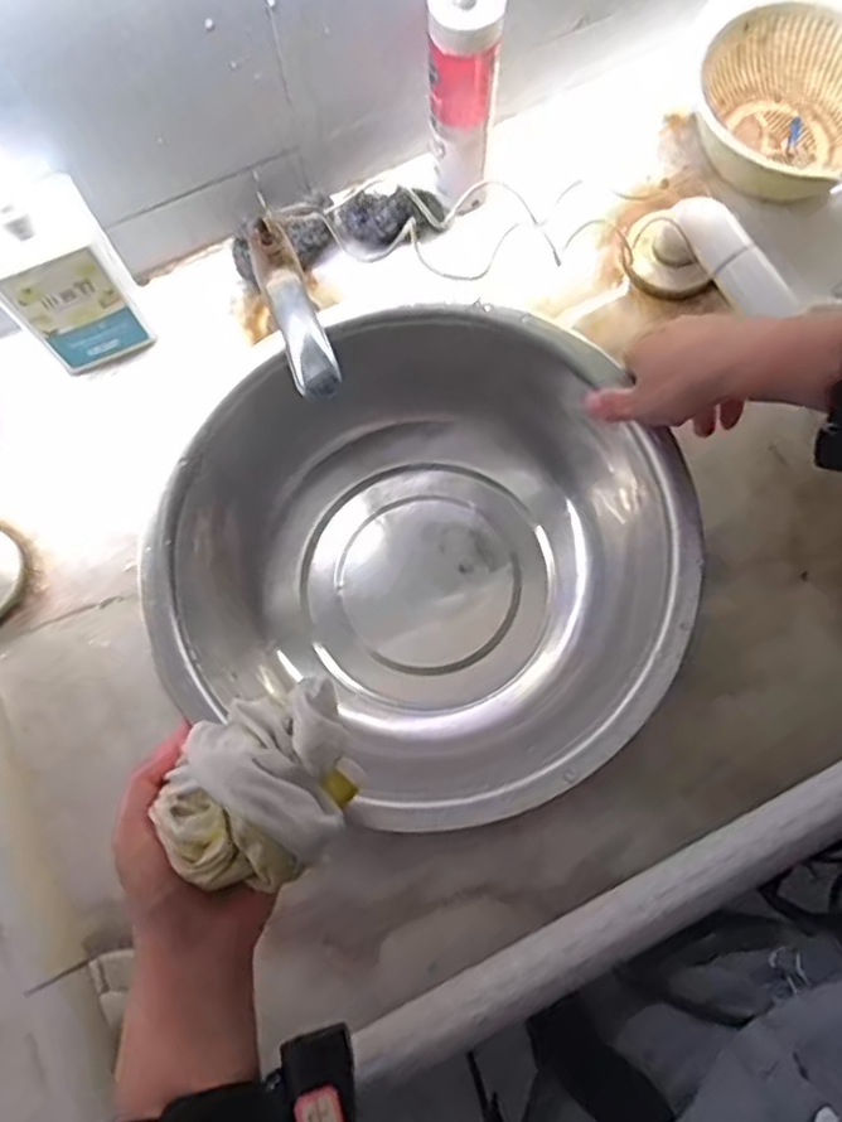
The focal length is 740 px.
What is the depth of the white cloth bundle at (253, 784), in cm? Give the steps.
Opposite edges: (260, 698), (260, 892)
True span ≈ 9.4 cm
Span in the image = 892 − 698 = 194 px
Depth = focal length × true span ÷ span in the image = 740 × 9.4 ÷ 194 = 35.9 cm
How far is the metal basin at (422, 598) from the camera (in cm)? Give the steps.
Opposite edges: (141, 558), (705, 558)
True span ≈ 40.9 cm
Span in the image = 705 − 141 = 564 px
Depth = focal length × true span ÷ span in the image = 740 × 40.9 ÷ 564 = 53.7 cm
